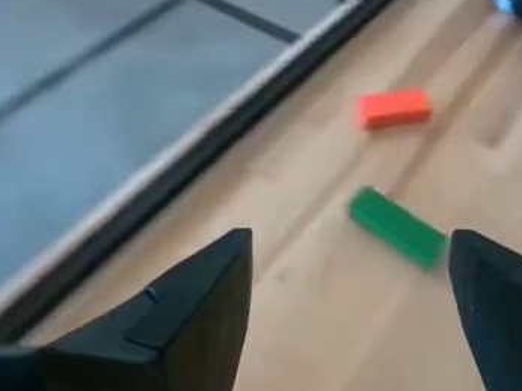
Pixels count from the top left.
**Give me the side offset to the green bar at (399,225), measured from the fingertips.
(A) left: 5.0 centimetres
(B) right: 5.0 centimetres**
B

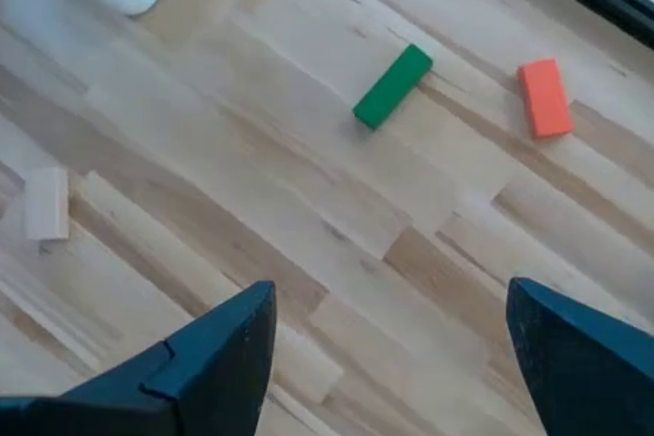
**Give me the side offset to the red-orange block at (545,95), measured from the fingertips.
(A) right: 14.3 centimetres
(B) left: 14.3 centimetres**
A

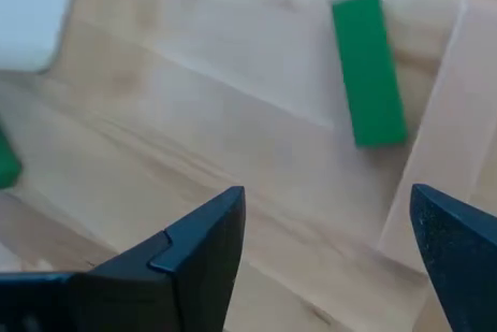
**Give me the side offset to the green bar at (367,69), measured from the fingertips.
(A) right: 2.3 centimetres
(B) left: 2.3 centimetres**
A

